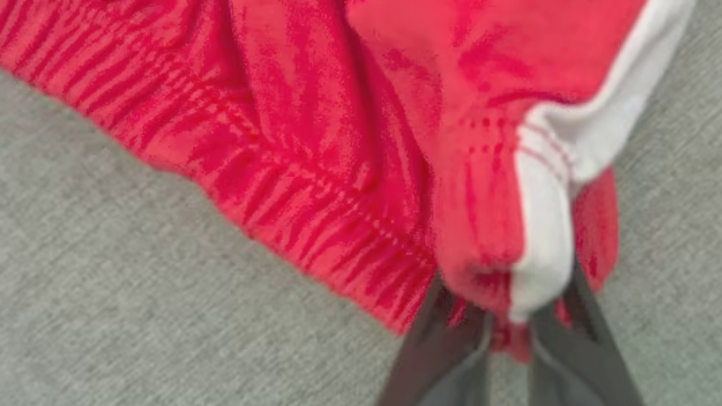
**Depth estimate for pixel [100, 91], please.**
Approximately 5.8 inches.

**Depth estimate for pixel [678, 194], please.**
Approximately 5.0 inches.

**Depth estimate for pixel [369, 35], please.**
Approximately 4.7 inches.

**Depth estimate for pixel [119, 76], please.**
Approximately 5.8 inches.

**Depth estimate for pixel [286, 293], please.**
Approximately 5.4 inches.

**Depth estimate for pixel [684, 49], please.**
Approximately 5.1 inches.

